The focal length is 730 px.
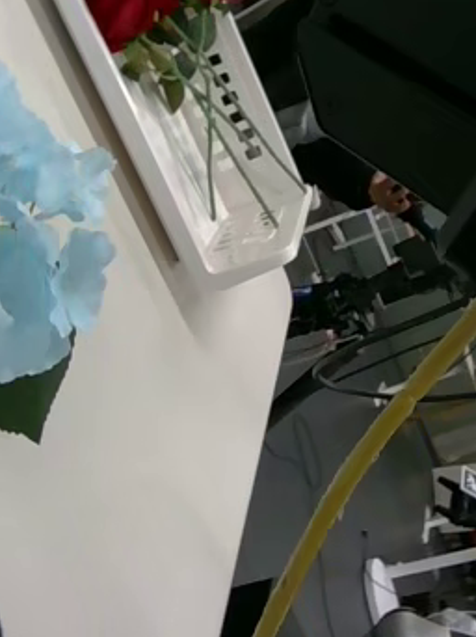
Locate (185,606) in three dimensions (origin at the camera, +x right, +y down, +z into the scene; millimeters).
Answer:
(-39, 214, 562)

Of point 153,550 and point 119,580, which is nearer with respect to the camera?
point 119,580

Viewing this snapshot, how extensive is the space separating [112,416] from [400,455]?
524.0cm

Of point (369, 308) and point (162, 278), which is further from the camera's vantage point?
point (369, 308)

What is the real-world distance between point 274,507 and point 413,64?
289.8 cm

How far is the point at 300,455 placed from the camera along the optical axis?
3.45 metres

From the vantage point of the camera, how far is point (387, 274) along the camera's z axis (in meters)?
1.25

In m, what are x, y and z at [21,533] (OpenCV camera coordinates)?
(-0.121, 0.119, 0.421)

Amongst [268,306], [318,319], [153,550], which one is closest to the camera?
[153,550]

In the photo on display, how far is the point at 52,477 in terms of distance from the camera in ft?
1.52

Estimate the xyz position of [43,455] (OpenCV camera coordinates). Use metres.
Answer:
(-0.119, 0.084, 0.461)

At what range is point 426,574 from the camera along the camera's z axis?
14.503 feet

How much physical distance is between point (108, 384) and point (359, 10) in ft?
1.49

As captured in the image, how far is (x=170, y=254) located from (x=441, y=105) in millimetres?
623

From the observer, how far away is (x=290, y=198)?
90.0 cm

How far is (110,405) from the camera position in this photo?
551 millimetres

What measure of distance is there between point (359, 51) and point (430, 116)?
0.063ft

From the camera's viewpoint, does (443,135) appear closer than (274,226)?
Yes

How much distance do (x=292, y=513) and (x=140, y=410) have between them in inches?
103.44

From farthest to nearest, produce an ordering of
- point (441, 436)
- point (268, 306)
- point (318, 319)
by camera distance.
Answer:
point (441, 436) → point (318, 319) → point (268, 306)

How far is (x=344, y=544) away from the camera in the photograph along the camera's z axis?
11.775ft

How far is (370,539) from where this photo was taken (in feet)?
13.25

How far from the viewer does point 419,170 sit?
0.14 metres
